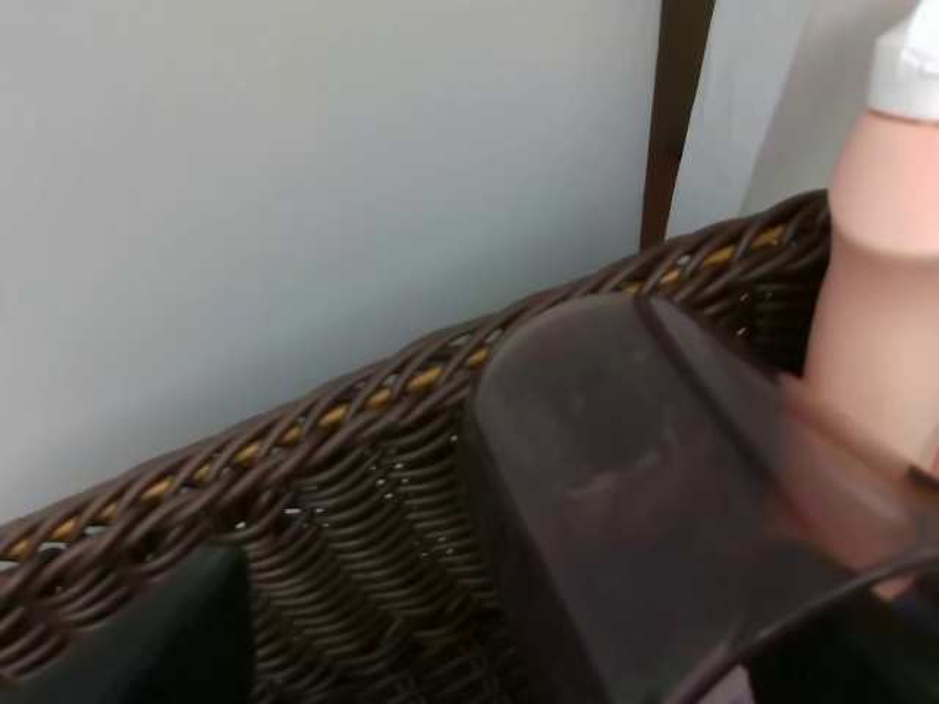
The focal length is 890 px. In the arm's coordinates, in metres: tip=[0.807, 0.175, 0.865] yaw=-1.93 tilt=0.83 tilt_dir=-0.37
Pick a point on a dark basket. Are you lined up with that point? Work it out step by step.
Dark basket: pixel (333, 487)
Spot straight below the gripper: (487, 666)
Gap right in the picture ≈ -0.033 m
Gap up in the picture ≈ 0.029 m
Picture right, in the arm's axes = (cos(yaw), sin(yaw)) = (cos(-1.93), sin(-1.93)) = (-0.352, -0.936)
Picture up, in the arm's axes = (-sin(yaw), cos(yaw)) = (0.936, -0.352)
Move = gap right × picture right + gap up × picture up = -0.033 × (-0.352, -0.936) + 0.029 × (0.936, -0.352) = (0.039, 0.021) m
Target = tip + move = (0.807, 0.175) + (0.039, 0.021) = (0.846, 0.196) m
Distance to move = √(0.039² + 0.021²) = 0.044 m
Lined up (within 0.02 m)? 0.044 ≥ 0.02, so no
